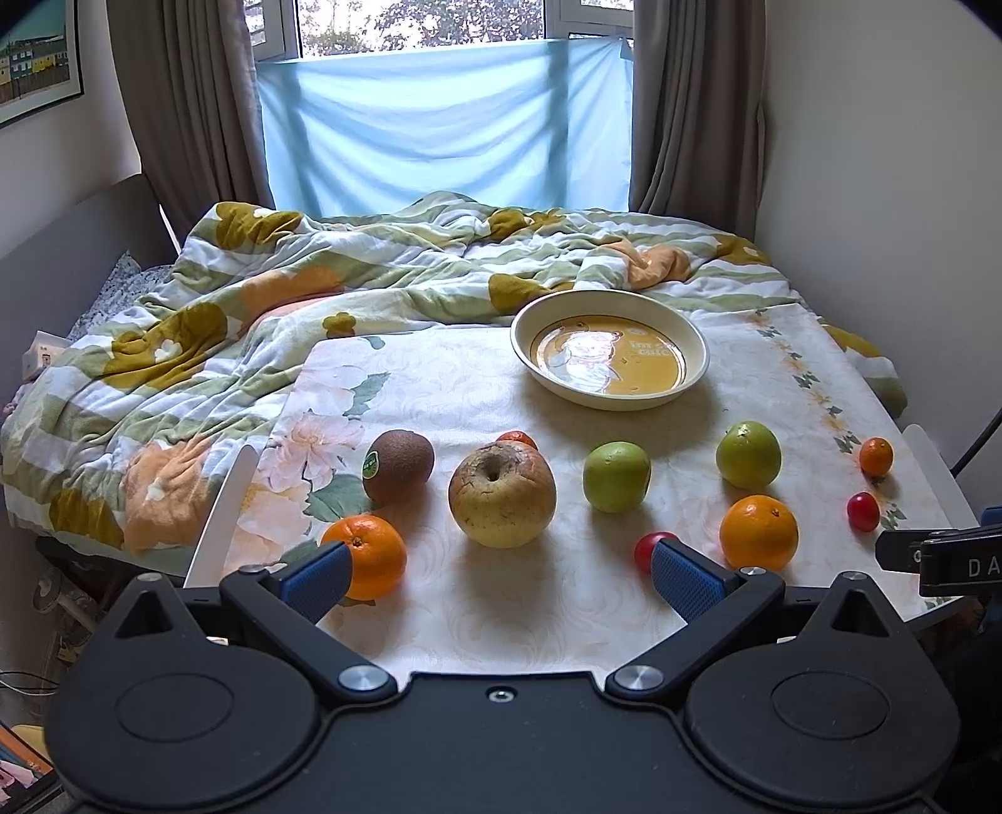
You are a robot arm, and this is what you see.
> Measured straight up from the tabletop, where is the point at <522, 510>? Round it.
About 5 cm
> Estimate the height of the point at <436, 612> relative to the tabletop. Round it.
About 0 cm
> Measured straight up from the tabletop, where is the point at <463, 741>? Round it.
About 21 cm
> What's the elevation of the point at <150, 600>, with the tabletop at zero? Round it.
About 20 cm
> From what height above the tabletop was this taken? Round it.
About 28 cm
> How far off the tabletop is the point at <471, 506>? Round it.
About 5 cm
